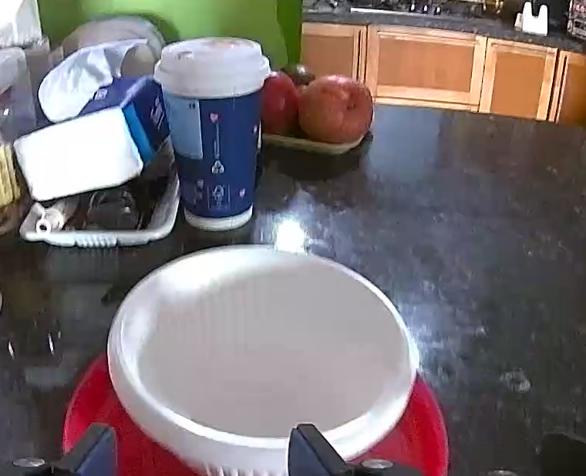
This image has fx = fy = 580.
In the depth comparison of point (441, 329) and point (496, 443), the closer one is point (496, 443).
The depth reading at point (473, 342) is 37.0 centimeters.
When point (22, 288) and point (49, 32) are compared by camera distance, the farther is point (49, 32).
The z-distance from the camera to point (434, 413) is 27.3 centimeters.
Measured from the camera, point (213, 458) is 19.1 centimeters away.
